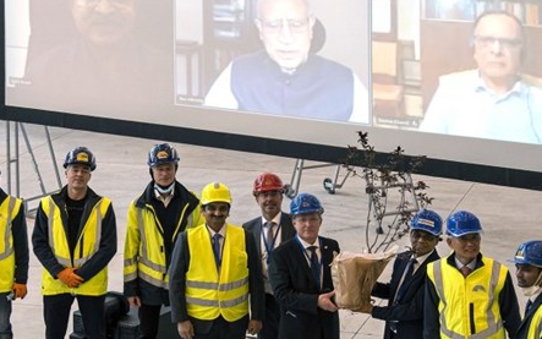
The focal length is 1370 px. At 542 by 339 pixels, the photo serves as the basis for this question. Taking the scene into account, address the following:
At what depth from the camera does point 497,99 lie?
1010cm

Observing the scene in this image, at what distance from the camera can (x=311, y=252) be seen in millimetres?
7886

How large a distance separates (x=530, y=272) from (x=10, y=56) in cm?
735

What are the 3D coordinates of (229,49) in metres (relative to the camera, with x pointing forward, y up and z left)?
(11.49, 1.01, 0.35)

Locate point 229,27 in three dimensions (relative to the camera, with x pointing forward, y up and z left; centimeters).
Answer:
(1146, 119, 35)

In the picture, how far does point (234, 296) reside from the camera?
26.4 feet

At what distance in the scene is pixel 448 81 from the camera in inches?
407

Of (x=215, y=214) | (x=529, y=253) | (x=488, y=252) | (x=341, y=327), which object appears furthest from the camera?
(x=488, y=252)

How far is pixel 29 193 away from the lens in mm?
14481

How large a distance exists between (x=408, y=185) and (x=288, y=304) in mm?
2908

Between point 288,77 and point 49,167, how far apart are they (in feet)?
18.1

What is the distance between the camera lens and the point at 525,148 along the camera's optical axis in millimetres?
10012

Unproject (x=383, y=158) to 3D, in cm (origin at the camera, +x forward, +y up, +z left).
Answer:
(1055, 9, -87)

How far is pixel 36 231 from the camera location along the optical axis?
28.8ft

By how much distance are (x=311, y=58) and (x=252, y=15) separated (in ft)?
2.28

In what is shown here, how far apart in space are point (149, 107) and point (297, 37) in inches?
65.7

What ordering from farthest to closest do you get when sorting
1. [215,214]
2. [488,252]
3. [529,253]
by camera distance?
[488,252], [215,214], [529,253]

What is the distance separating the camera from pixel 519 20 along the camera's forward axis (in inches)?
392

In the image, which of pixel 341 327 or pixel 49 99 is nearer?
pixel 341 327

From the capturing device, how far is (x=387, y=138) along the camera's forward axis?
10.7 metres

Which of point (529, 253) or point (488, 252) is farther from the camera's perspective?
point (488, 252)

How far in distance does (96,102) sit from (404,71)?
10.4 ft
